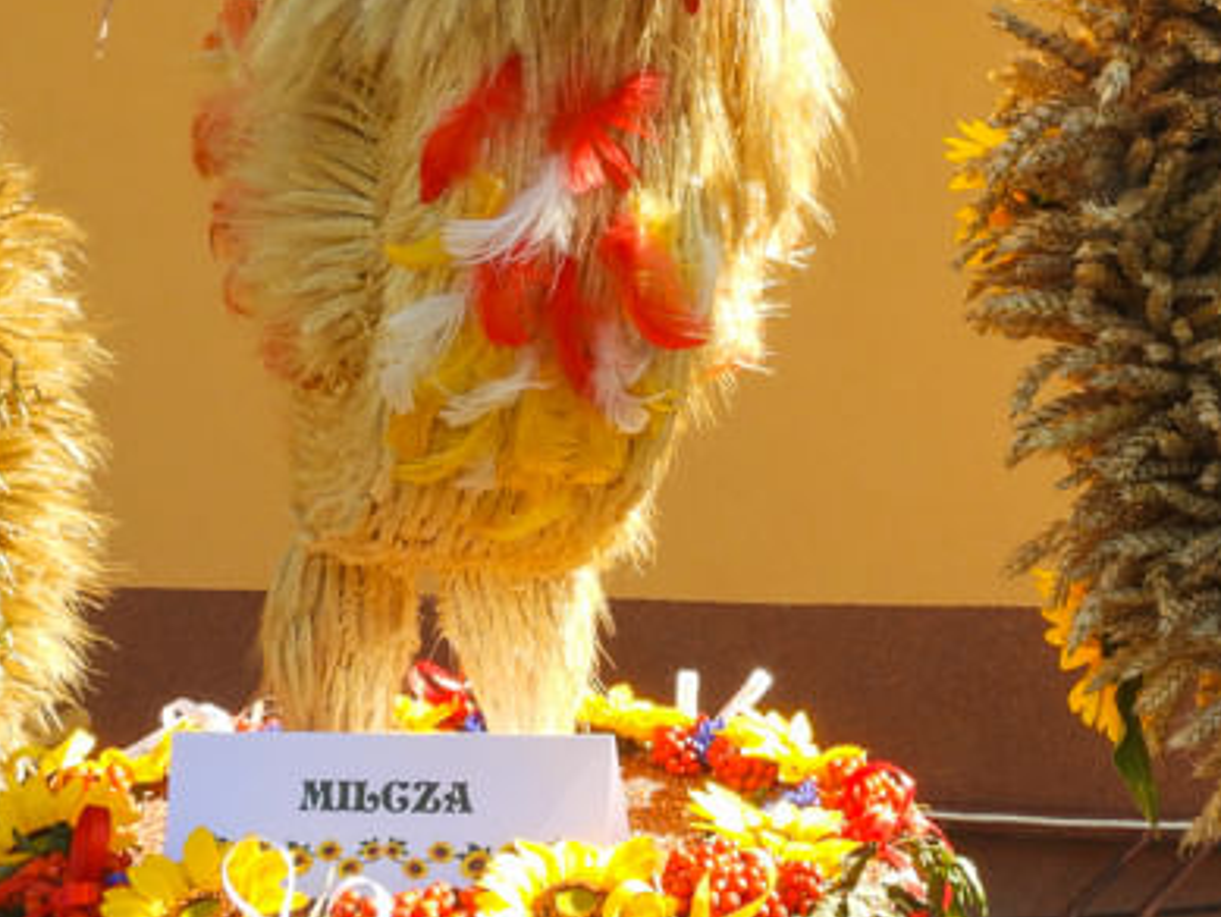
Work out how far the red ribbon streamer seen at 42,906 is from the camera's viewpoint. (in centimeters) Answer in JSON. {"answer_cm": 143.3}
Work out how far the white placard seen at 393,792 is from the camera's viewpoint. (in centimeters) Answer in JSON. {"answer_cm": 151.6}
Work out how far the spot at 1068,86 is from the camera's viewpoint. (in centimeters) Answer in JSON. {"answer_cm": 137.1}
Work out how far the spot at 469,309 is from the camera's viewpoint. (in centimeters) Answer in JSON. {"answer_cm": 155.3}
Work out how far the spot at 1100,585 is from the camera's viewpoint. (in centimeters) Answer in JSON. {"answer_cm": 134.5}
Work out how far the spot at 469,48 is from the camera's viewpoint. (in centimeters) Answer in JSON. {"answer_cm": 155.0}
